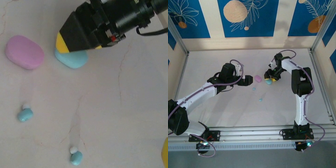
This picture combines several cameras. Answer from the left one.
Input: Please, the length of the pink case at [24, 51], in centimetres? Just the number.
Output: 6.1
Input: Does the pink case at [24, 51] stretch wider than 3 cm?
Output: yes
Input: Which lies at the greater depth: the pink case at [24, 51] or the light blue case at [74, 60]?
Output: light blue case
